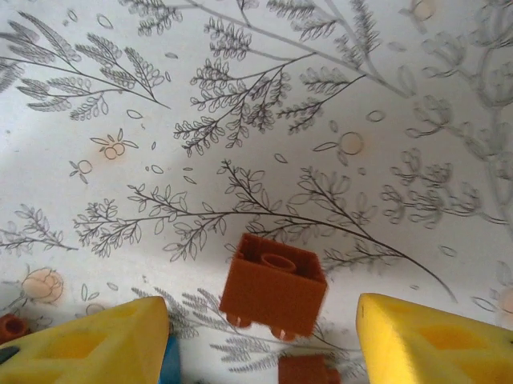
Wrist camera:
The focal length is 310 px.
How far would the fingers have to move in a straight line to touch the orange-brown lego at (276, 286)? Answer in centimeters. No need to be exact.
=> About 1 centimeter.
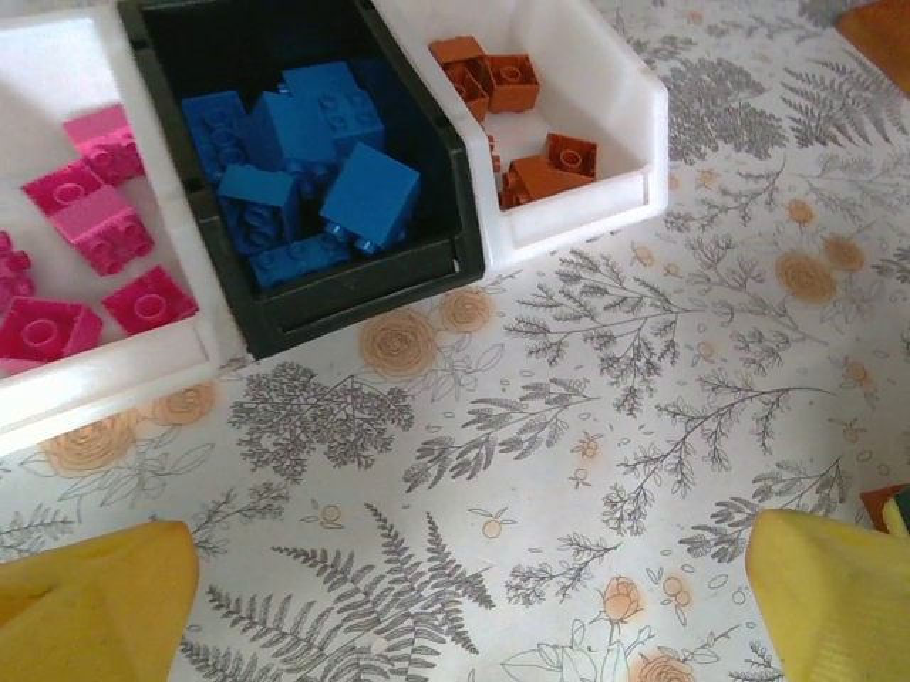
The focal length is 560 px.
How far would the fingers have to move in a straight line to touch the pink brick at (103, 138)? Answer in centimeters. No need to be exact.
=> About 30 centimeters.
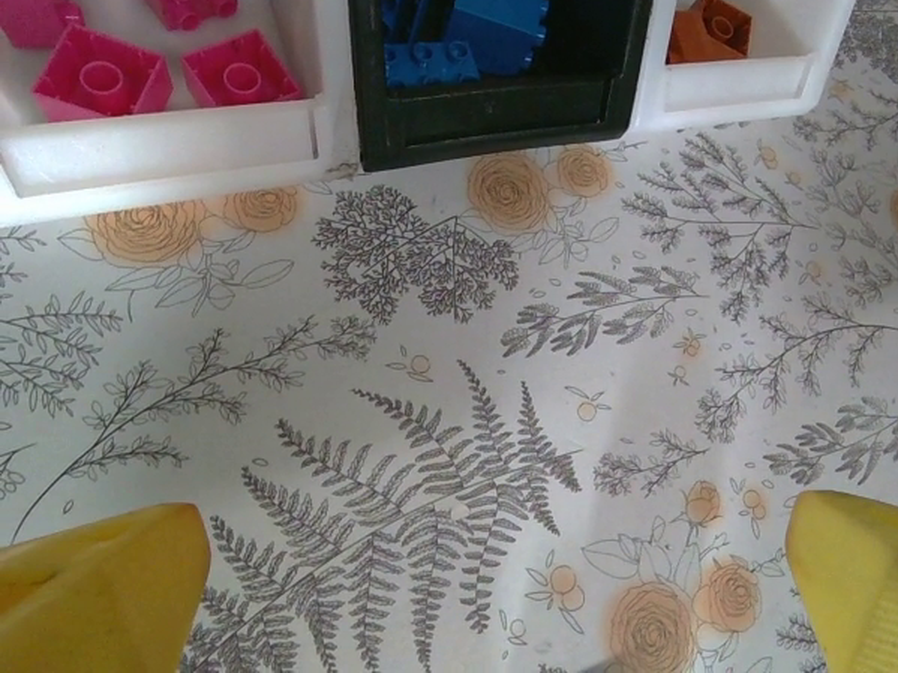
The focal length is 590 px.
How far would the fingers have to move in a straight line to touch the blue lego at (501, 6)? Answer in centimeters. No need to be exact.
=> About 23 centimeters.
